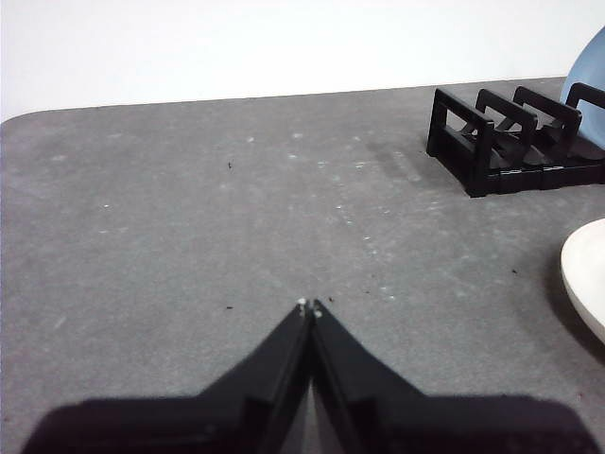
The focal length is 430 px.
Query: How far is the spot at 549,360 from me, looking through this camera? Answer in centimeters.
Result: 26.3 cm
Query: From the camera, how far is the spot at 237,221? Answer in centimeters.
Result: 39.9 cm
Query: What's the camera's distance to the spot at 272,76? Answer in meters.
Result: 0.723 m
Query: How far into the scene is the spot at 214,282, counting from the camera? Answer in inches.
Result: 12.9 in
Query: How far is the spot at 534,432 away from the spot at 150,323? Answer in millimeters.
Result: 278 mm
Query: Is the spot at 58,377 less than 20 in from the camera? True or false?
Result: true
